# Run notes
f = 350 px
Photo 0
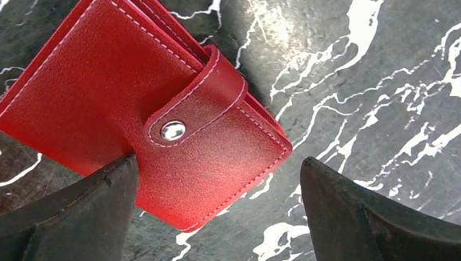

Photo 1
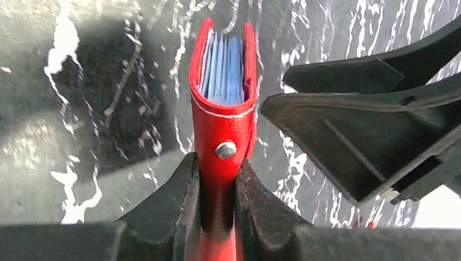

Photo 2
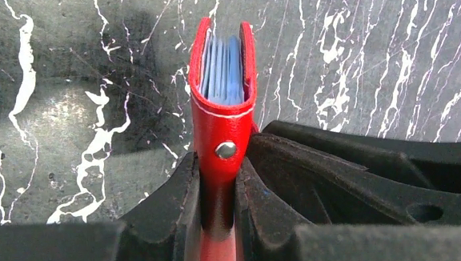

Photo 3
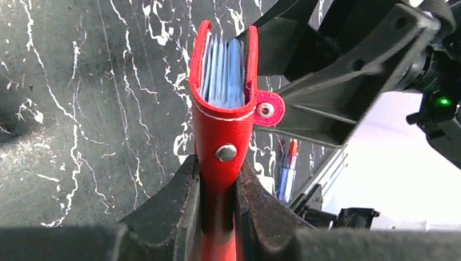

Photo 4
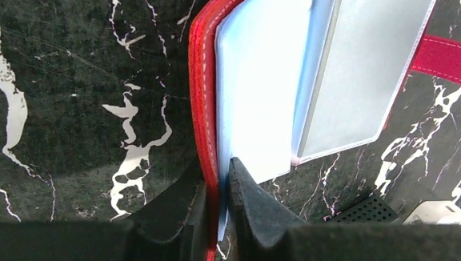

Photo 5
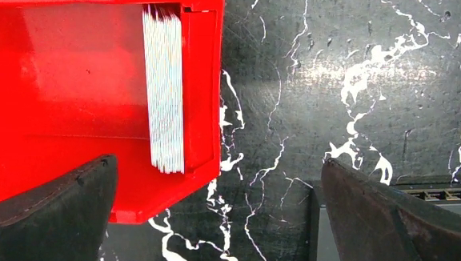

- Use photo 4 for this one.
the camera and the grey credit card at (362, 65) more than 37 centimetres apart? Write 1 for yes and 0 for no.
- 0
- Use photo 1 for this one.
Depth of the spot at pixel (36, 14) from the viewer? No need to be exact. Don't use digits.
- fifteen centimetres
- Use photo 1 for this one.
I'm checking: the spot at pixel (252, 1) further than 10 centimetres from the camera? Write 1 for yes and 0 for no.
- 1
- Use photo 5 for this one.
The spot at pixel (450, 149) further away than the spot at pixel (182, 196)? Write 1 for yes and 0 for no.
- 1
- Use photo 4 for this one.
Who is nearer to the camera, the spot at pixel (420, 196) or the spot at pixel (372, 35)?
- the spot at pixel (372, 35)
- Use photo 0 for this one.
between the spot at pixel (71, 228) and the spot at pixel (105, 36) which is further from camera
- the spot at pixel (105, 36)
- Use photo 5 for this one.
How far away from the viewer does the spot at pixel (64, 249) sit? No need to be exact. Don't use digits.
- ten centimetres
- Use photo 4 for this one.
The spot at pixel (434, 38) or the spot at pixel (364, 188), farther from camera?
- the spot at pixel (364, 188)
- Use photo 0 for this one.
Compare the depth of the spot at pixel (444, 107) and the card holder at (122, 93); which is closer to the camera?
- the card holder at (122, 93)
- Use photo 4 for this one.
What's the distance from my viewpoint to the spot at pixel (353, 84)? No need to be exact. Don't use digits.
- sixteen centimetres
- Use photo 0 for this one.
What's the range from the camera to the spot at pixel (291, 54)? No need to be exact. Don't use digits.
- fifteen centimetres
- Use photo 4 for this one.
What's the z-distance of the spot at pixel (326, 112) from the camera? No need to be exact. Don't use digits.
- sixteen centimetres
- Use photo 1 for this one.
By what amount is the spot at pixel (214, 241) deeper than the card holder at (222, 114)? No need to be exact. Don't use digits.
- four centimetres
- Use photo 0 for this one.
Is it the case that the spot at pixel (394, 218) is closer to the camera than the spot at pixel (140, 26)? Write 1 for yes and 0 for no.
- 1
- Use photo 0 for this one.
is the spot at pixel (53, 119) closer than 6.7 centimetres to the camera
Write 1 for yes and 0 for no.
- 0
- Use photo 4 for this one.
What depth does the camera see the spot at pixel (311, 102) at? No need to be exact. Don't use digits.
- sixteen centimetres
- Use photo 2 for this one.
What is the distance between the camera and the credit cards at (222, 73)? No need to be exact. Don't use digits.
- eleven centimetres
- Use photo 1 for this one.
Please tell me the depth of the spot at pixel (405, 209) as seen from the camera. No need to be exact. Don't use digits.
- sixty-eight centimetres
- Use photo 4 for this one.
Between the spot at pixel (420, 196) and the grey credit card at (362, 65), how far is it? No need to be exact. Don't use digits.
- twenty-three centimetres
